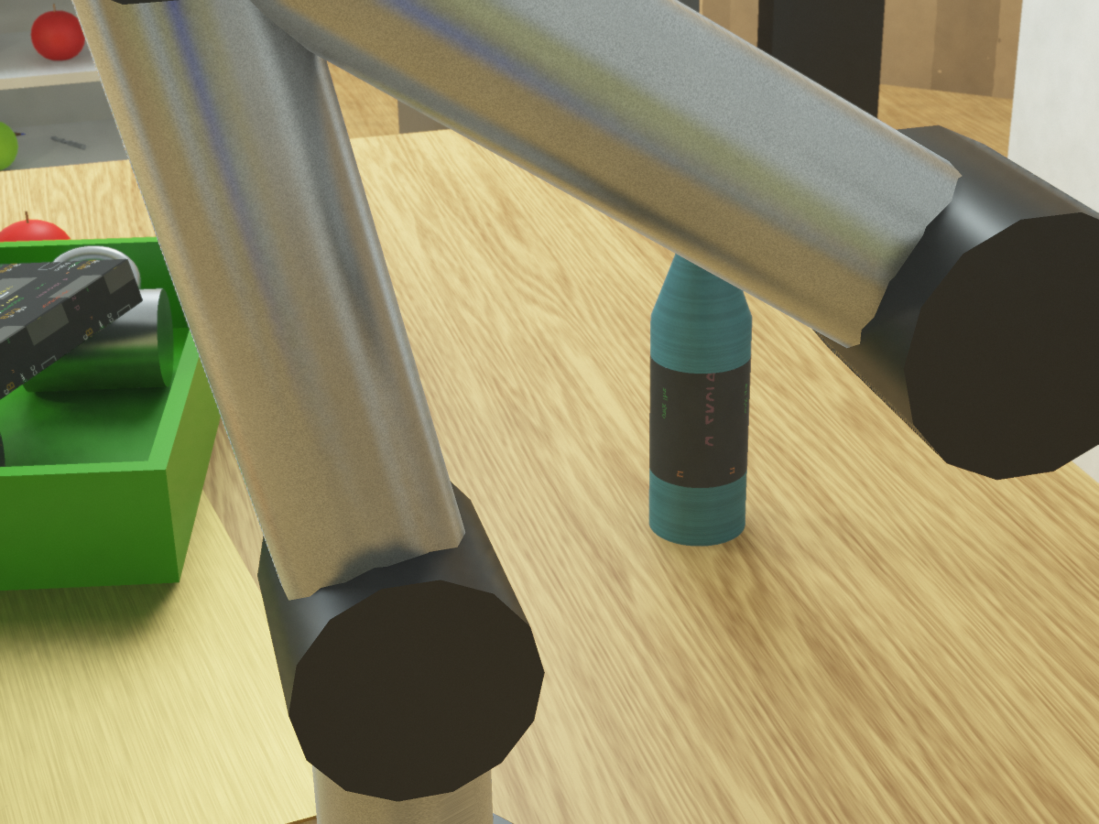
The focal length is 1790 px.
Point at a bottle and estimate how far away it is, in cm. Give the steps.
Location: (699, 407)
Opposite edges: (649, 398), (749, 402)
Apparent size = √((749 - 649)² + (402 - 398)²) = 100 px
Actual size ≈ 5.9 cm
Depth = focal length × actual size / apparent size = 1790 × 5.9 / 100 = 105.6 cm
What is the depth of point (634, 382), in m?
1.308
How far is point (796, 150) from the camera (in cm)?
58.0
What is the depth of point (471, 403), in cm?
128.0
